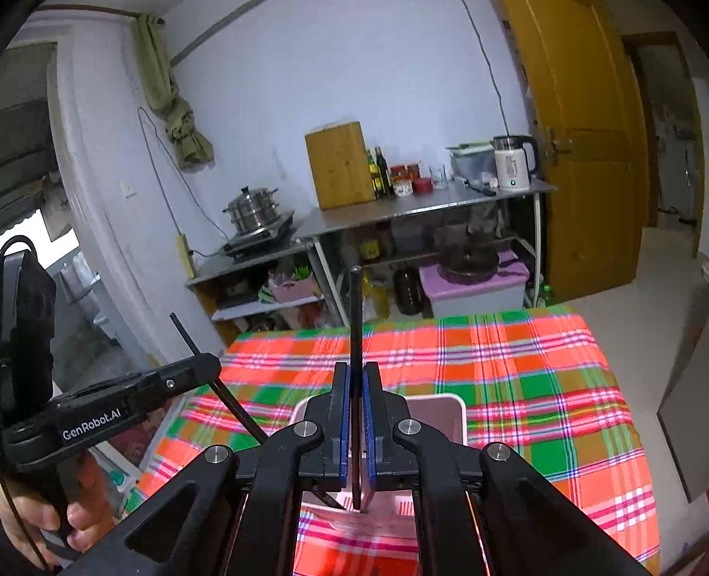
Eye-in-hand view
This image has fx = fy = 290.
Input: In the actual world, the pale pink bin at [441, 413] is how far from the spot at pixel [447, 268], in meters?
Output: 1.192 m
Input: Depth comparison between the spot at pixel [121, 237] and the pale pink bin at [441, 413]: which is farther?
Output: the spot at pixel [121, 237]
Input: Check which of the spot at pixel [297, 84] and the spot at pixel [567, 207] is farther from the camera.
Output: the spot at pixel [297, 84]
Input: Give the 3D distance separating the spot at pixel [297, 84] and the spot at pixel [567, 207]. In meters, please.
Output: 1.548 m
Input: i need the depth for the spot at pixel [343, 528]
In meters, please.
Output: 0.235 m
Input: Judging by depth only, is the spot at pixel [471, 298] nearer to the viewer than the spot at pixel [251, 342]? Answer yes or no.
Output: no
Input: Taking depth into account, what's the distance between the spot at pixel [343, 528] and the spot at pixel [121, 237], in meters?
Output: 1.356 m
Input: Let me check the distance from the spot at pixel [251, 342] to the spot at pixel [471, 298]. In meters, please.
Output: 1.004 m
